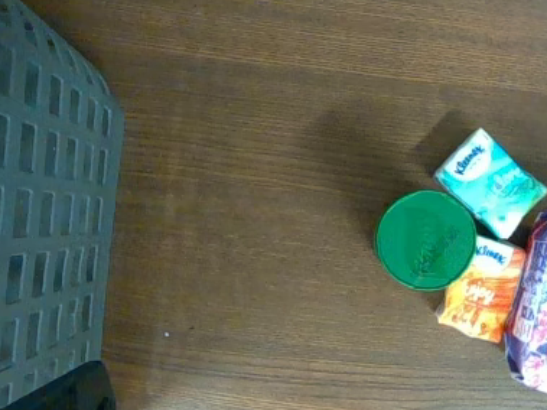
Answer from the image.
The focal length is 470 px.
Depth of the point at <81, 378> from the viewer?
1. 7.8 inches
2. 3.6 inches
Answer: 2
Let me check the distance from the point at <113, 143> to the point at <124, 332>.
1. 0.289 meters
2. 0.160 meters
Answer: 2
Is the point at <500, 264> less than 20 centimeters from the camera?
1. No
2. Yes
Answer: 1
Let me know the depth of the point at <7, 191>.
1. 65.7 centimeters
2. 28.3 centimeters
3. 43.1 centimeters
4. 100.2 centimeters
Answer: 2
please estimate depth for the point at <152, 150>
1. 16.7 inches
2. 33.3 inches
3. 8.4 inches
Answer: 1
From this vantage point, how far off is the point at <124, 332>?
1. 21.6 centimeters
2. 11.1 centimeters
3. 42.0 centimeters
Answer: 3
